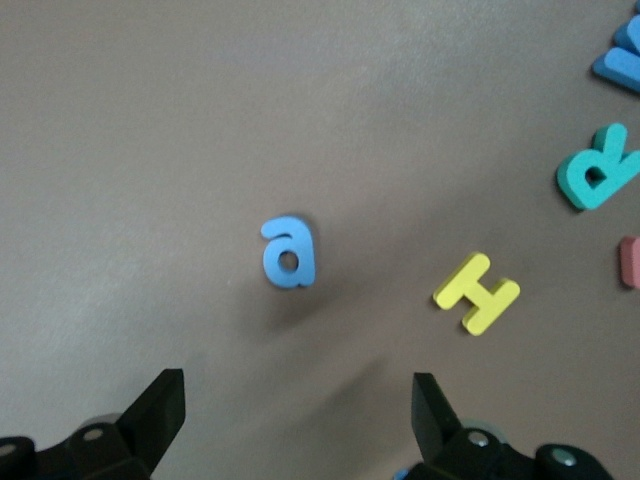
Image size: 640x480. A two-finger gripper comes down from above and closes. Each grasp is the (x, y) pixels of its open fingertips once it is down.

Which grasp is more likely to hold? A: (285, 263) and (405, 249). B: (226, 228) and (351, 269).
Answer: B

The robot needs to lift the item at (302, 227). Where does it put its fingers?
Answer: [[241, 254], [336, 247]]

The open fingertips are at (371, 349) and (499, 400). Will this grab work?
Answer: No

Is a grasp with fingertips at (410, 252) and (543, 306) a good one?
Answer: Yes

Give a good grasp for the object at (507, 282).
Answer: [[434, 258], [510, 324]]

